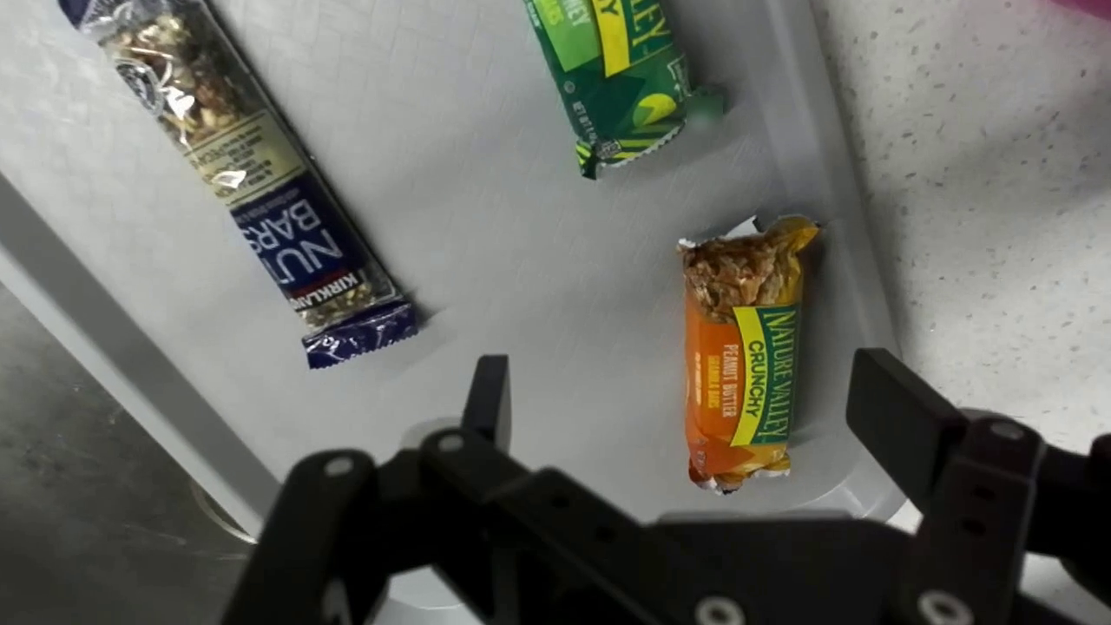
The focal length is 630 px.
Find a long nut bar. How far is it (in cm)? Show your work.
Position in the image: (252, 165)
Opposite edges: (208, 186), (292, 128)
Size in pixels = √((292 − 208)² + (186 − 128)²) = 102 px
Physical size ≈ 3.5 cm
Depth = focal length × physical size / size in pixels = 630 × 3.5 / 102 = 21.6 cm
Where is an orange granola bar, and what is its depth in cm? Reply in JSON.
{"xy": [743, 374], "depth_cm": 24.3}
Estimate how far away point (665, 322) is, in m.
0.26
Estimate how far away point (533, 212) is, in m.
0.24
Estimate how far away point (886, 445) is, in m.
0.14
